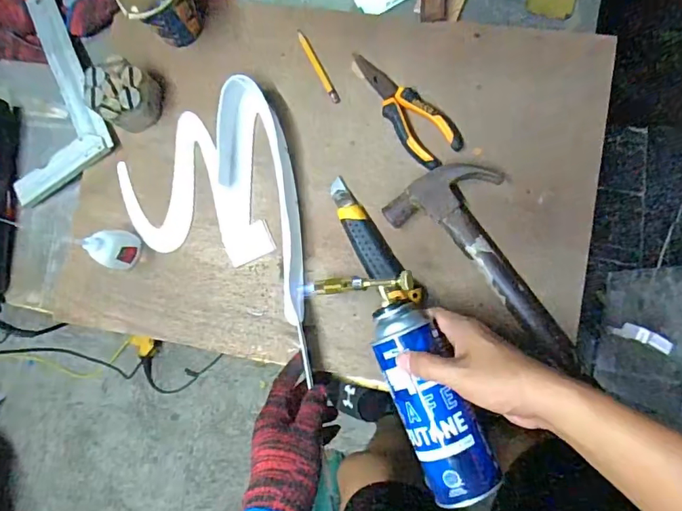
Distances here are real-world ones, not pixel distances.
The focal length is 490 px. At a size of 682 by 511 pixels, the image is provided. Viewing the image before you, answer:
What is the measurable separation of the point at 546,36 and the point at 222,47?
1.231 ft

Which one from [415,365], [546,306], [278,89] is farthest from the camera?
[278,89]

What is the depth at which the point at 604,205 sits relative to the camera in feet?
2.37

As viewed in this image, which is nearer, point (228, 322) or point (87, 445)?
point (228, 322)

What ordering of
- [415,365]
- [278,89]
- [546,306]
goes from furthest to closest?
[278,89], [546,306], [415,365]

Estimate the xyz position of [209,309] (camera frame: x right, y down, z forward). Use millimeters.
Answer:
(-156, 64, 574)

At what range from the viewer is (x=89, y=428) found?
4.527 ft

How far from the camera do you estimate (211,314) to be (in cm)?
57.3

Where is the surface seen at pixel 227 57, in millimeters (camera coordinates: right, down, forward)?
(-138, -242, 593)

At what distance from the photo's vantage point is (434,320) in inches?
18.68

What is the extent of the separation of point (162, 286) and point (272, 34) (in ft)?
1.09

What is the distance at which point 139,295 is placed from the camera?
584 millimetres

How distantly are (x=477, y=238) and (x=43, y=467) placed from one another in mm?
1464

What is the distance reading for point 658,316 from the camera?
54.7 centimetres

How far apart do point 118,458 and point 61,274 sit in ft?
3.20

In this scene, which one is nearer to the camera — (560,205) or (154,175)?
(560,205)

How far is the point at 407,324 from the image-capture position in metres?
0.47

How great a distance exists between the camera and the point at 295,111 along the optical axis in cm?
57.7

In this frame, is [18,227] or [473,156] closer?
[473,156]

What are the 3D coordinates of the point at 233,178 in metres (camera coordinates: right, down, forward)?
(-0.127, -0.091, 0.573)

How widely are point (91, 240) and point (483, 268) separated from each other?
0.42 metres

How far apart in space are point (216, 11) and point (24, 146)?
30.5 cm

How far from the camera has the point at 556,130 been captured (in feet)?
1.73
